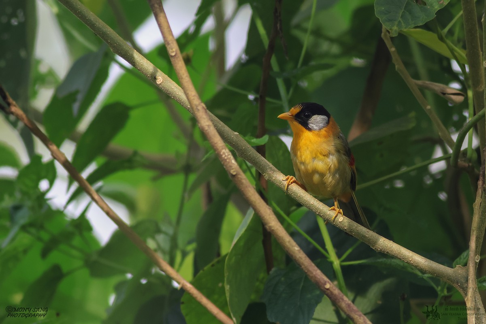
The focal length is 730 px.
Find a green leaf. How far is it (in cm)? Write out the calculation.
Pixel: (75, 94)
Endpoints: (49, 137), (105, 46)
Size in pixels = √((105 - 49)² + (137 - 46)²) = 107 px
Actual size ≈ 11.5 cm
Depth = focal length · actual size / size in pixels = 730 · 11.5 / 107 = 78.5 cm
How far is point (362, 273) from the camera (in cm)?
71.2
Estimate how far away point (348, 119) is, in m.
0.917
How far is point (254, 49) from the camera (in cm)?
82.3
